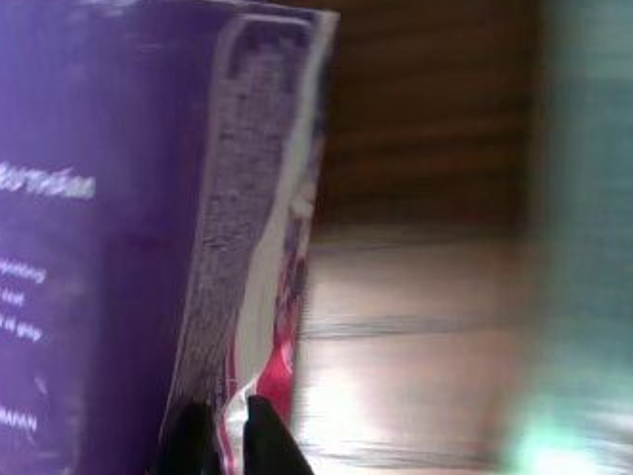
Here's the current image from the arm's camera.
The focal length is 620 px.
What's the spatial distance between point (381,429) and point (618,135), in cm? about 7.1 cm
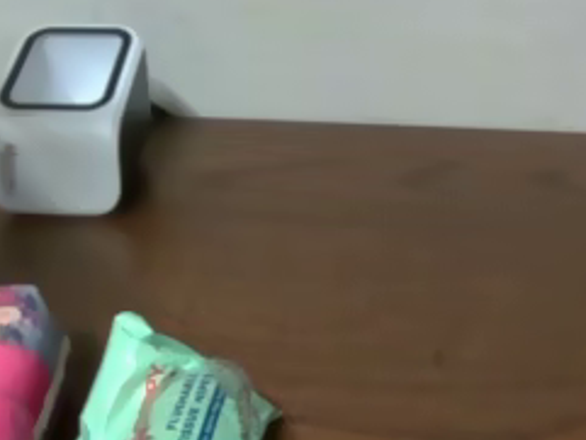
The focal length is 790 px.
What's the spatial distance between point (251,49) and point (346,380), in cm? about 30.7 cm
